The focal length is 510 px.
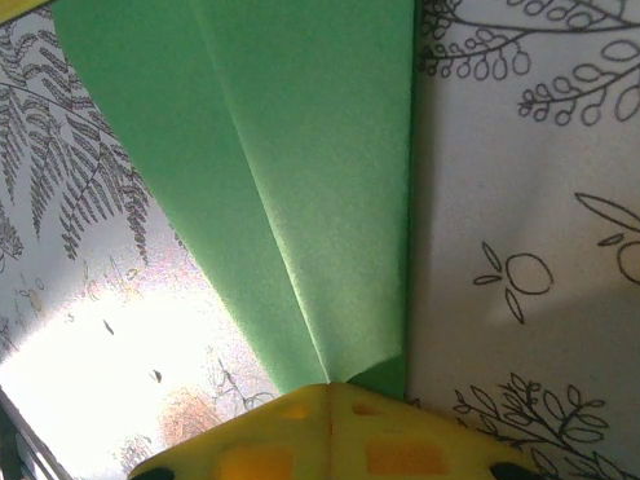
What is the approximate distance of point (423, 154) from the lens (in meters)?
0.067

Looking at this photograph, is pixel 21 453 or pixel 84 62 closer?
pixel 84 62

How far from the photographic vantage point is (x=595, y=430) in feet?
0.212

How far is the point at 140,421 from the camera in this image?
0.162 meters

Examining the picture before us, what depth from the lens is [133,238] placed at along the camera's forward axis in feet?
0.414

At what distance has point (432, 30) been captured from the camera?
0.061 metres

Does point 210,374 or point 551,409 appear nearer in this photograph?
point 551,409

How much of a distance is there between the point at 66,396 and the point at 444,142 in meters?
0.198

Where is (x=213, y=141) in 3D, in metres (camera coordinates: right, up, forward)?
(-0.020, 0.018, 0.093)

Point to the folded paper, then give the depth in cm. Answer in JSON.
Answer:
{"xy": [296, 140], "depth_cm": 7.9}

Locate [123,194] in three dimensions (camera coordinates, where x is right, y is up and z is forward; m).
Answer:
(-0.048, 0.011, 0.122)

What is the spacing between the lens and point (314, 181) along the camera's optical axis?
0.080 meters

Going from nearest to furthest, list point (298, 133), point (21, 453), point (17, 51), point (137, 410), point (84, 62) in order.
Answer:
point (298, 133)
point (84, 62)
point (17, 51)
point (137, 410)
point (21, 453)

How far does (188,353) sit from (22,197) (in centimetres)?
8.7

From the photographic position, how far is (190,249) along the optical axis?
0.361ft

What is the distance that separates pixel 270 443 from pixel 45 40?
112 mm

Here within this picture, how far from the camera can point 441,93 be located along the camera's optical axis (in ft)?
0.206

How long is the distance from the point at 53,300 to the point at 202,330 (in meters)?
0.089
